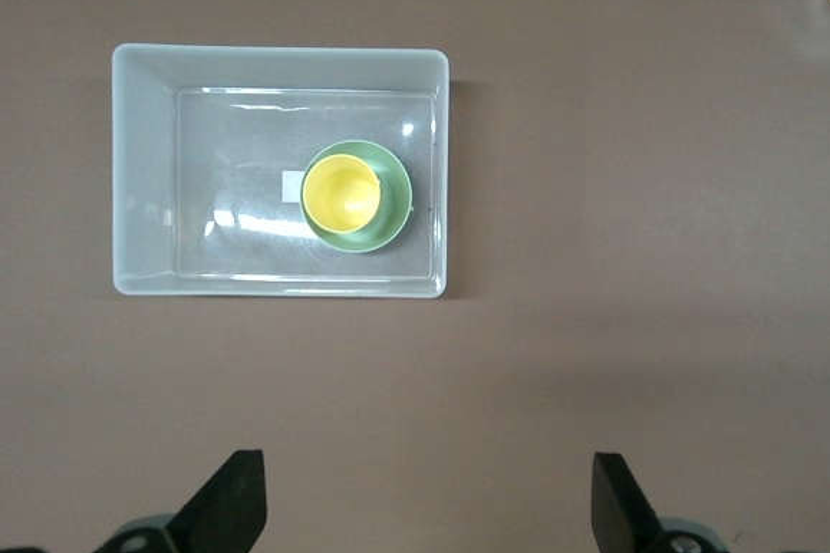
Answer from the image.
Left or right of the gripper: the yellow cup?
=> To bring the tool in line with the yellow cup, nudge it left.
Up or down in my own frame, to aim at the mint-green bowl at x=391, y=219?
=> In the camera picture, the jaws need to travel toward the mint-green bowl by going up.
In the eye-in-hand camera, how far vertically is the yellow cup from the gripper's approach line? Use centimeters. Round it.
=> Viewed through the wrist-mounted camera, the yellow cup is displaced vertically from the gripper's boresight by 11cm up.
I'm aiming for the mint-green bowl: left or right from here?
=> Relative to the gripper, the mint-green bowl is on the left.
